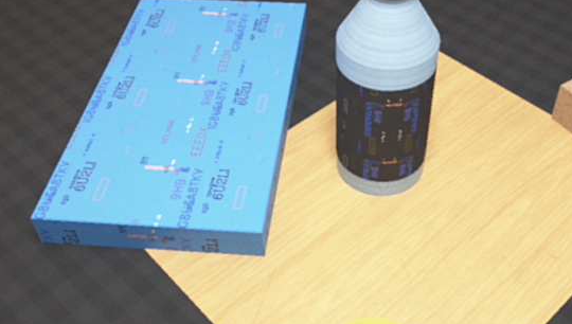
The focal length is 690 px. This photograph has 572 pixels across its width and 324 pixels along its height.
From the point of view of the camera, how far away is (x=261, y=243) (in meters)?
0.45

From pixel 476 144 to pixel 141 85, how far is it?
0.857 feet

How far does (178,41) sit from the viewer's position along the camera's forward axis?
58.1 centimetres

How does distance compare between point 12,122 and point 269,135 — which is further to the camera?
point 12,122

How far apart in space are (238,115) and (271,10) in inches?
5.47

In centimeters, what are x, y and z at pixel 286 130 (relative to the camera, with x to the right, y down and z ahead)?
(0.0, -2.4, 52.8)

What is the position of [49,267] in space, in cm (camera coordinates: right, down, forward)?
(-15.2, 6.8, 46.2)

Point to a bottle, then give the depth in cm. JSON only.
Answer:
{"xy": [385, 82], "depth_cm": 41.2}

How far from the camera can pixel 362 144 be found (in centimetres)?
45.6

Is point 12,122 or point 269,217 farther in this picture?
point 12,122

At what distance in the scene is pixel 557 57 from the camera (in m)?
0.59

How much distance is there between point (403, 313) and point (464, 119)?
184 millimetres

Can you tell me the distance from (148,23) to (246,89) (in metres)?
0.13

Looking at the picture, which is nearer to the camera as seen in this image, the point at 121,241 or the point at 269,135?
the point at 121,241

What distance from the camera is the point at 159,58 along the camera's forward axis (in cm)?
56.6

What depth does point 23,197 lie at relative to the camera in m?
0.51

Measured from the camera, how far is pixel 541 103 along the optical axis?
0.55m

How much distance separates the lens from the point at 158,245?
0.46 metres
